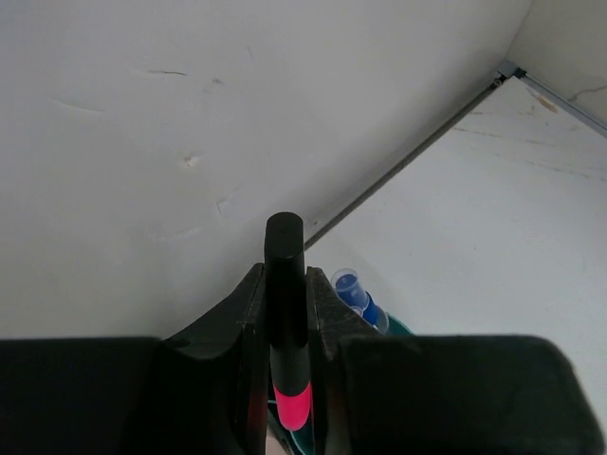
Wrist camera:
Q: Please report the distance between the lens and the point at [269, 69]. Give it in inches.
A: 9in
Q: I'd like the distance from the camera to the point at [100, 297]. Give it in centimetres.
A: 25cm
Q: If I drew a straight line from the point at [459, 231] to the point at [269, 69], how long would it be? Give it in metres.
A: 0.27m
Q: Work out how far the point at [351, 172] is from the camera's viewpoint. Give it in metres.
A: 0.41m
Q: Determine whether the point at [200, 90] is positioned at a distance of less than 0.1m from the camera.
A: No
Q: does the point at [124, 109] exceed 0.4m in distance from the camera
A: No
